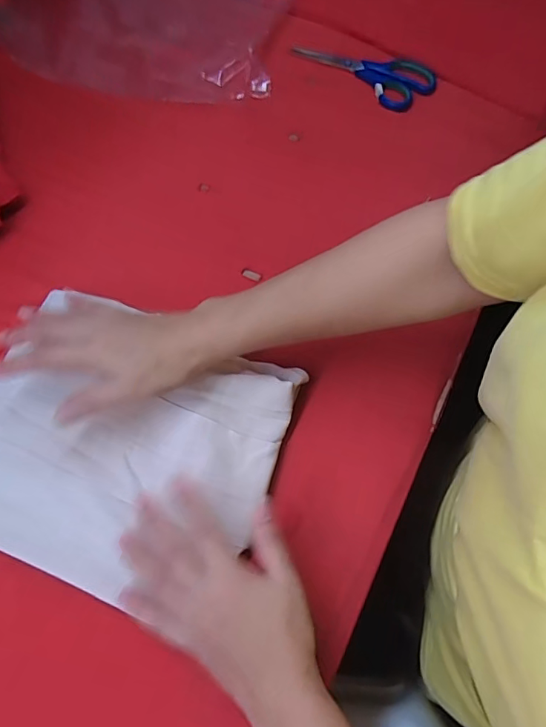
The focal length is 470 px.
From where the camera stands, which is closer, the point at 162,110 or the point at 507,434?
the point at 507,434

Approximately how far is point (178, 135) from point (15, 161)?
18.1 cm

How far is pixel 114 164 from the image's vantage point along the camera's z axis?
518mm

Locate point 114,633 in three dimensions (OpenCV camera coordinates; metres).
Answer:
(-0.133, 0.228, 0.419)

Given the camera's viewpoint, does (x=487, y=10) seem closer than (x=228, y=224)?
No

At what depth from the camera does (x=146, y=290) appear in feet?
1.609

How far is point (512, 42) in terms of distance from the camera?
65.5 centimetres

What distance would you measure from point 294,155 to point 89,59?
0.973 ft

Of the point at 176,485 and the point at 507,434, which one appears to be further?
the point at 176,485

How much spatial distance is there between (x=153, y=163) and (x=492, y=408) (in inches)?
17.12

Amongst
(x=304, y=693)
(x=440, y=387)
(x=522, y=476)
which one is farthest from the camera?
(x=440, y=387)

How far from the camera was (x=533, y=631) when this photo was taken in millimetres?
200

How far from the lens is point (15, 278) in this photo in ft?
1.562

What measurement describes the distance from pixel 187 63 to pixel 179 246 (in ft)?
0.853

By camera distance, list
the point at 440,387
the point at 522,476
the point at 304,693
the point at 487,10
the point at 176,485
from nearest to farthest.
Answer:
the point at 522,476, the point at 304,693, the point at 176,485, the point at 440,387, the point at 487,10

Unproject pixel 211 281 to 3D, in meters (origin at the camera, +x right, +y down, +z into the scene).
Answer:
(-0.065, -0.088, 0.505)

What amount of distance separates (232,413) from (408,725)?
0.404m

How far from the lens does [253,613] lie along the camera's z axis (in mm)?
310

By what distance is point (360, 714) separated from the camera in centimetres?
52.3

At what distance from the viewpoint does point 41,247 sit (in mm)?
491

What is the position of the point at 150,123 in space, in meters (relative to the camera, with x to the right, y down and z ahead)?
(-0.138, -0.272, 0.526)

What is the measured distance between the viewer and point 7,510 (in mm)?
368

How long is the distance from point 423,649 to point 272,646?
0.300 m
